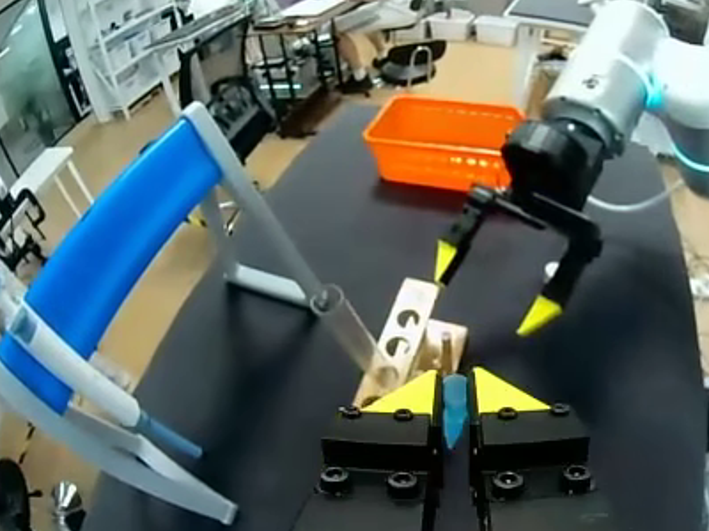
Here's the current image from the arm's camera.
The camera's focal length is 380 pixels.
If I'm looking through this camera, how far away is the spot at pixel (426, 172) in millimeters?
about 562 millimeters
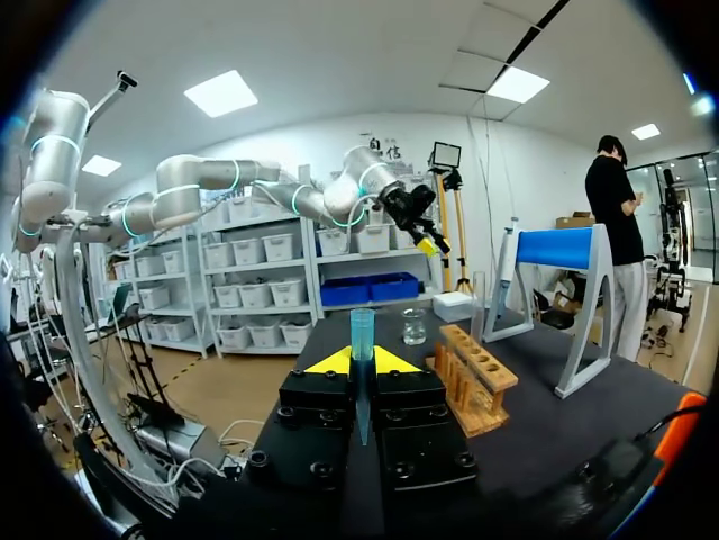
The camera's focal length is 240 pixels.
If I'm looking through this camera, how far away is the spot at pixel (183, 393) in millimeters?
about 1328 millimeters
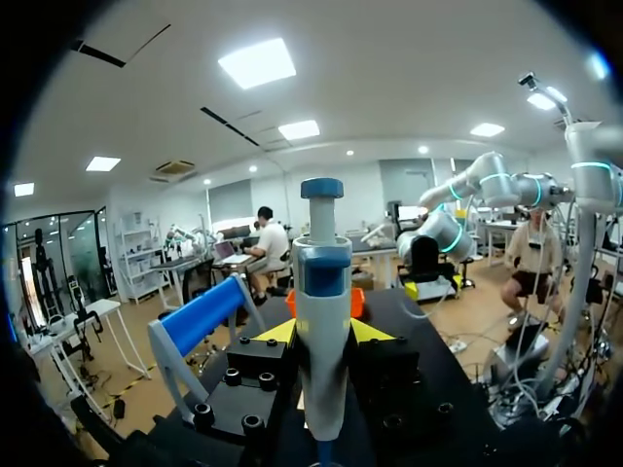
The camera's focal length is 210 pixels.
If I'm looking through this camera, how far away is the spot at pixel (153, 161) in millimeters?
about 2588 millimeters
